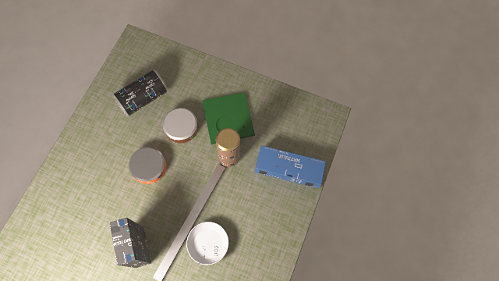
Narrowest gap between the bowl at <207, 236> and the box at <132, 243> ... 3 inches
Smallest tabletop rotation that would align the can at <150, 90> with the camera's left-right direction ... 37°
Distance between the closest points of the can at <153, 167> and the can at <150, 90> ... 4 inches
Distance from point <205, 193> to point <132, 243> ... 9 inches
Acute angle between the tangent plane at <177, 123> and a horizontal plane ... 0°
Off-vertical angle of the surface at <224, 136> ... 90°
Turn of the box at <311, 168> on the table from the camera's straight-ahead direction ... 80°
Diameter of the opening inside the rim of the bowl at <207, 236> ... 4 inches
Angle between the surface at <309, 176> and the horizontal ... 1°
